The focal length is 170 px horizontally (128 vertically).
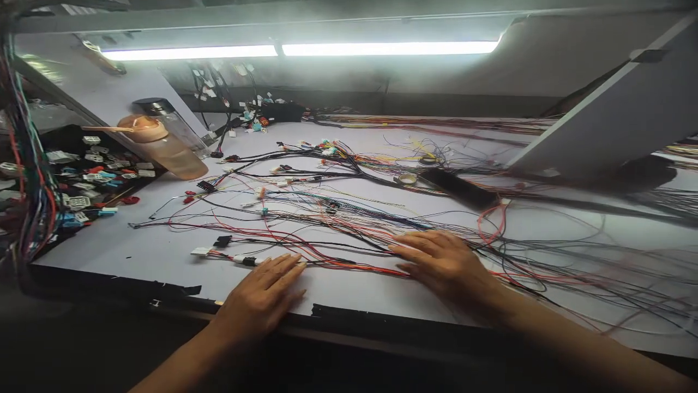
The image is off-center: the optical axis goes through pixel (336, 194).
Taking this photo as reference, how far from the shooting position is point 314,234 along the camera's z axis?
1.107 feet

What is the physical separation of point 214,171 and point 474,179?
0.70 m

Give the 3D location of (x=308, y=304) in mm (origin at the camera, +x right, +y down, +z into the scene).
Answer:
(-41, 213, 251)

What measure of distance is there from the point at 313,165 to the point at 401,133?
14.81 inches

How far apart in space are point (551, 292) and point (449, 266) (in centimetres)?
19.3

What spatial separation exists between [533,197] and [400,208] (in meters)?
0.32

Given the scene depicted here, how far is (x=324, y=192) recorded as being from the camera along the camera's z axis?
0.42m

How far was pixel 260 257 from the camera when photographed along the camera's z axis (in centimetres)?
29.6

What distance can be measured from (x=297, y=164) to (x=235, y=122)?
1.722 feet

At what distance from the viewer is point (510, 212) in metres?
0.38

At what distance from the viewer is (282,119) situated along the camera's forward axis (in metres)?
0.75

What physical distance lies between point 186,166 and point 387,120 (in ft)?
2.48

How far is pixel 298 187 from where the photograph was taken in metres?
0.44

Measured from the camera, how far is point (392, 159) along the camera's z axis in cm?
51.2

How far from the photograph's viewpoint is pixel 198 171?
1.582 feet

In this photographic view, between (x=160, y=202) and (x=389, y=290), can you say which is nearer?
(x=389, y=290)

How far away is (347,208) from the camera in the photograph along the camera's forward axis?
37.4cm

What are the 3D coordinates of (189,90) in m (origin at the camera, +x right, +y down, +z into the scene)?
(-0.493, -0.463, 0.576)

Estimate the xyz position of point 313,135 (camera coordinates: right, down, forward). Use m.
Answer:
(-0.087, -0.295, 0.641)
